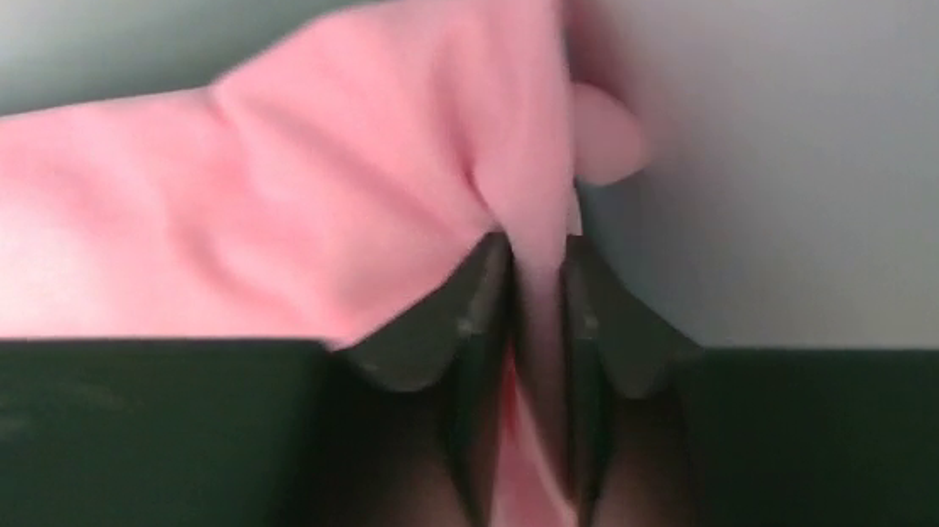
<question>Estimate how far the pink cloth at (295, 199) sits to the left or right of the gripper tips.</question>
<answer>Left 2.2 inches</answer>
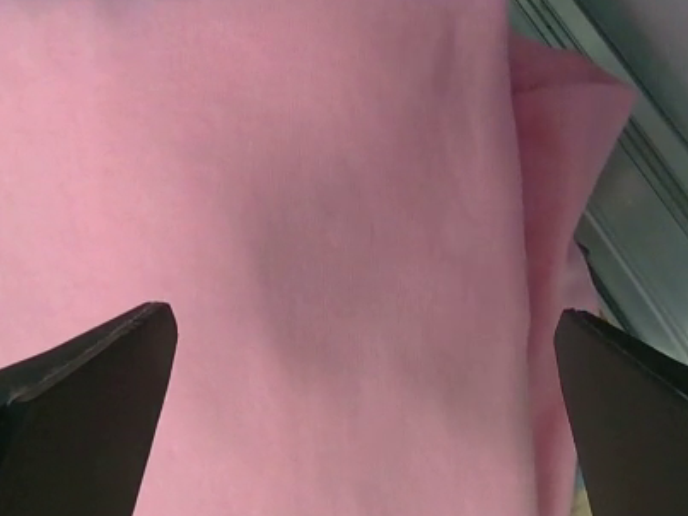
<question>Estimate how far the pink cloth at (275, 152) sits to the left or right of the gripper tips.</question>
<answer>Left 1.0 inches</answer>
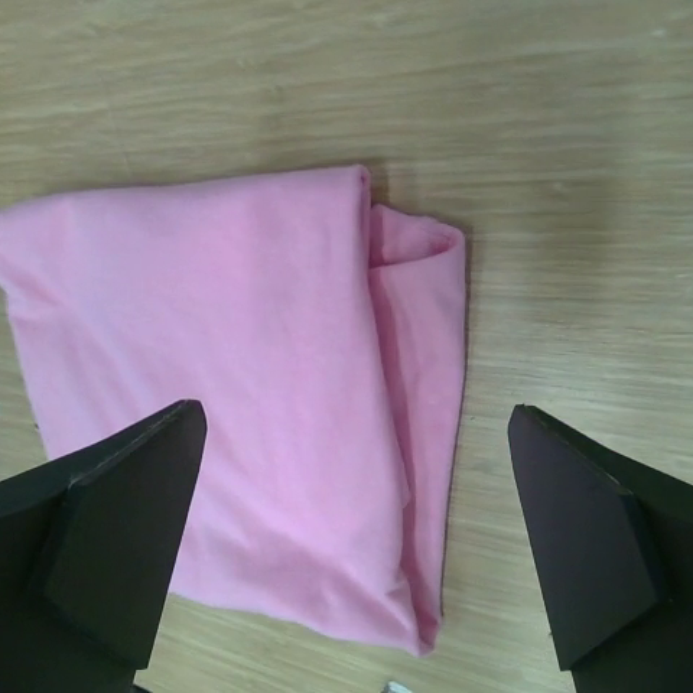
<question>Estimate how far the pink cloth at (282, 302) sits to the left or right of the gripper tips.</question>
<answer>Left 1.3 inches</answer>
